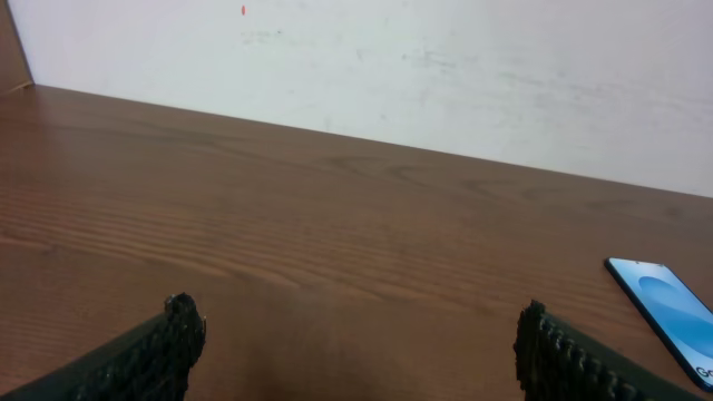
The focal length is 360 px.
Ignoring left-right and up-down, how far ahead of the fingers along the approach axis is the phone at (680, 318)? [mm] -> Still 193 millimetres.
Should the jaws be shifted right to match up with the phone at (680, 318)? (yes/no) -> Yes
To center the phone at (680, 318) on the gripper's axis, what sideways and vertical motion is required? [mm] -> Move the gripper 312 millimetres to the right and 183 millimetres down.
